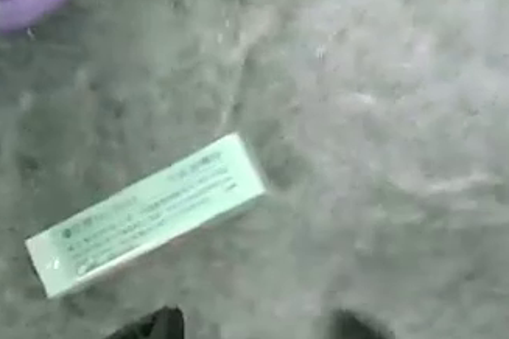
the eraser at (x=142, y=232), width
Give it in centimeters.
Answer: 1.8 cm
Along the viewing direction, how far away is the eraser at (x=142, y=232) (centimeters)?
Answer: 17.7 cm
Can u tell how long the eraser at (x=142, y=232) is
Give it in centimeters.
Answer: 6.4 cm
